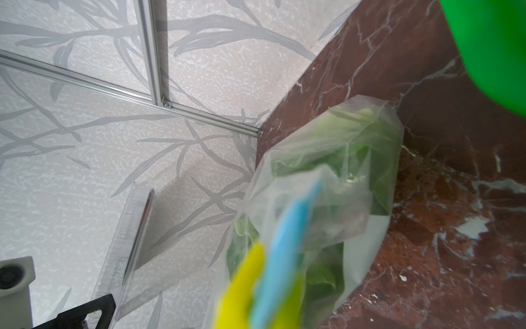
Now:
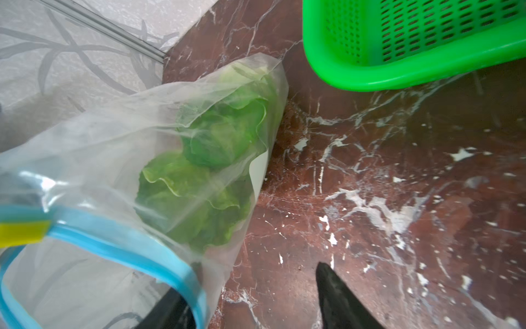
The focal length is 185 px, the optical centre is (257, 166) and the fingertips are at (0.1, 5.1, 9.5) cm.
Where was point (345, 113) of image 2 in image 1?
out of view
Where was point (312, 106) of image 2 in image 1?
[480, 162]
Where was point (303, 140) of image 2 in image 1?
[475, 220]
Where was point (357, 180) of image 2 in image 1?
out of view
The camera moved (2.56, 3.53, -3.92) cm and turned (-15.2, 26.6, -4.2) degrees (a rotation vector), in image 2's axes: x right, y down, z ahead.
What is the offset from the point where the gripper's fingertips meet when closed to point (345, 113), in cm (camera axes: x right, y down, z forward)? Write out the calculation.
In image 1: out of view, so can't triangulate
Depth ≈ 23.1 cm
Right of the camera ≈ 11.1 cm
Down from the camera ≈ -6.1 cm
From the fingertips = (right, down, depth) − fingertips = (11.1, -6.1, 23.1) − (0.1, 5.1, 9.5) = (11.0, -11.2, 13.6) cm
Between the fingers? no
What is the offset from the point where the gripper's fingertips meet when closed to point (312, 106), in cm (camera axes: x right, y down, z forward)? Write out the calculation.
In image 1: (480, 162)
Lens distortion: small
With the camera's turn undone = (480, 162) rotated by (15.2, -26.6, 4.2) degrees = (342, 129)
Shift in x = 342 − 312 = 30 px
Pixels from centre = 342 − 257 = 85 px
Depth = (focal length × move right − pixels from centre × move ahead) ÷ shift = (185 × 2.56 − 85 × (-3.92)) ÷ 30 = (473.6 − (-333.2)) ÷ 30 = 806.8 ÷ 30 = 26.9 cm
Right of the camera ≈ 8.1 cm
Down from the camera ≈ -8.1 cm
From the fingertips = (right, down, depth) − fingertips = (8.1, -8.1, 26.9) − (0.1, 5.1, 9.5) = (8.0, -13.2, 17.4) cm
Between the fingers? no
